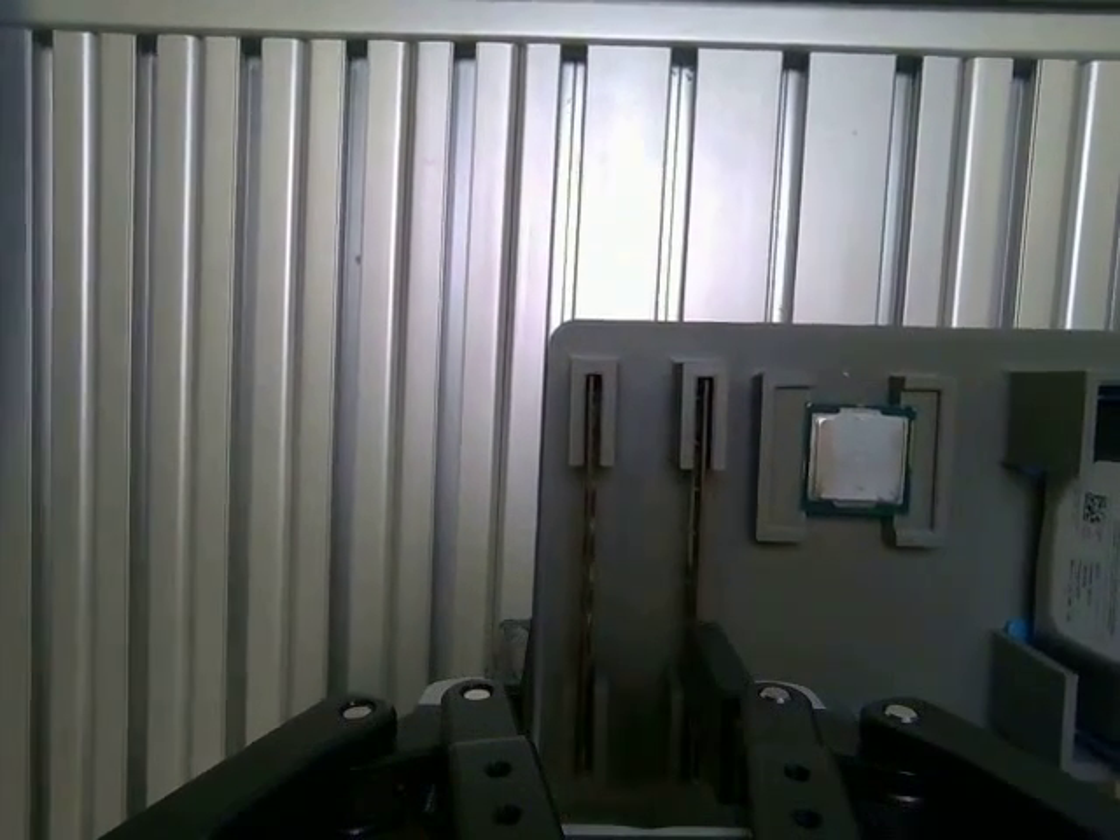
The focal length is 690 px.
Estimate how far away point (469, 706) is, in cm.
10.7
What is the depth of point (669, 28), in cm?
24.4
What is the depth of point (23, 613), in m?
0.27
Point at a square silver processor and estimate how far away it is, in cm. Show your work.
Pixel: (858, 445)
Endpoints: (854, 505), (860, 408)
Size in the image = √((860 − 854)² + (505 − 408)²) = 97 px
Physical size ≈ 3.3 cm
Distance = focal length × physical size / size in the image = 690 × 3.3 / 97 = 23.5 cm
